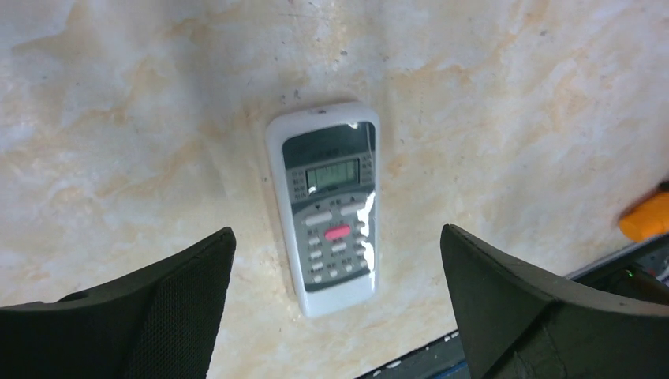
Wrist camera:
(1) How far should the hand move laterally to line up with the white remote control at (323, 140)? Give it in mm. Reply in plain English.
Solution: The side-to-side move that centers the gripper on the white remote control is 7 mm left.
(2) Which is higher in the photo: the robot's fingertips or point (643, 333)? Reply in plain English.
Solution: The robot's fingertips are higher in the photo.
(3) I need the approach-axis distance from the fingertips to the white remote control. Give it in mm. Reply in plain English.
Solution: In the pointing direction, the distance still to close between the jaws and the white remote control is 35 mm.
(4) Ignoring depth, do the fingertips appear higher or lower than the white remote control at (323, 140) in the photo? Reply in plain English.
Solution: In the photo, the fingertips appear lower than the white remote control at (323, 140).
